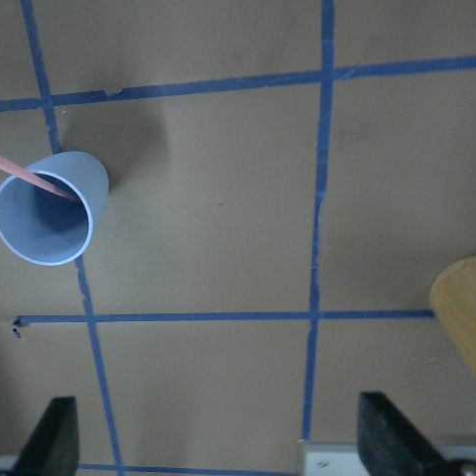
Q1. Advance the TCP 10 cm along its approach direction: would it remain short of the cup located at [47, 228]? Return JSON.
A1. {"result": true}

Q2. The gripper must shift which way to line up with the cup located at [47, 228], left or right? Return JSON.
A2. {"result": "left"}

